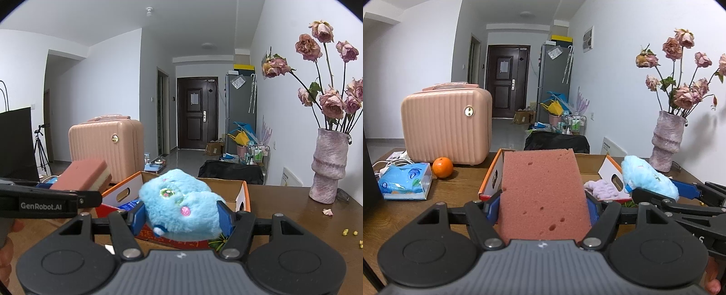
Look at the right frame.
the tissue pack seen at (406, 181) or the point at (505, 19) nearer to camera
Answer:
the tissue pack seen at (406, 181)
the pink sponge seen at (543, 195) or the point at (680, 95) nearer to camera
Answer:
the pink sponge seen at (543, 195)
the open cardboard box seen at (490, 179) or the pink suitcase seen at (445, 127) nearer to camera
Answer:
the open cardboard box
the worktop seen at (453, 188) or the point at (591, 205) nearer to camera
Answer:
the point at (591, 205)
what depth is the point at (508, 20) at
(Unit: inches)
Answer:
127.8 in
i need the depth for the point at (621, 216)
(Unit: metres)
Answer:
0.089 m
